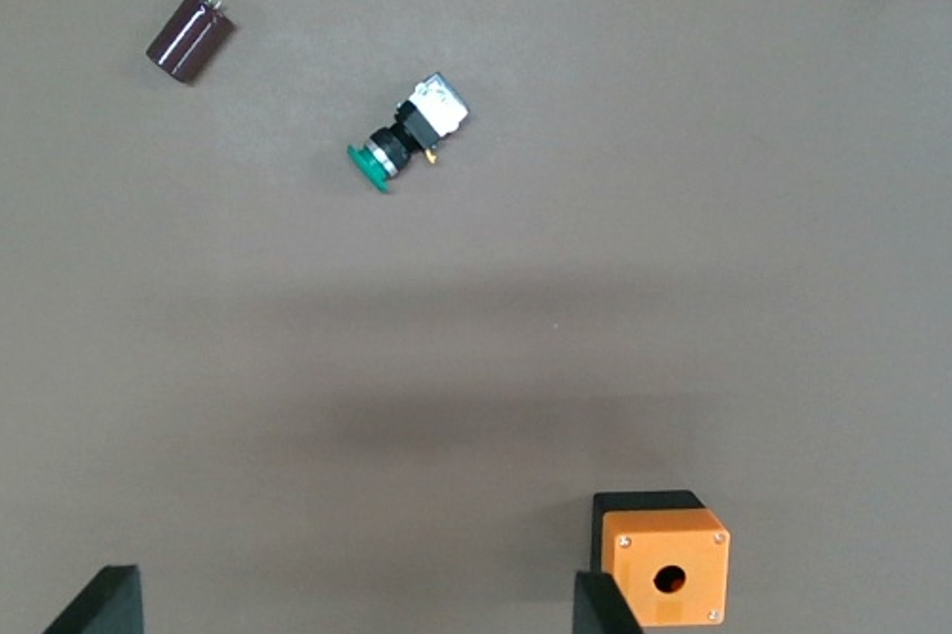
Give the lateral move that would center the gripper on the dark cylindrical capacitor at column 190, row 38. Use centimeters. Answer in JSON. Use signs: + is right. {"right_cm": -13}
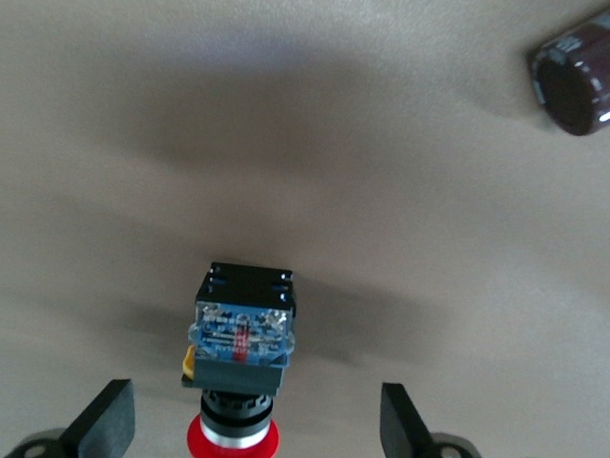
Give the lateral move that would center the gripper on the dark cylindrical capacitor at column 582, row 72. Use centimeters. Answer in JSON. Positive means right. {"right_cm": 9}
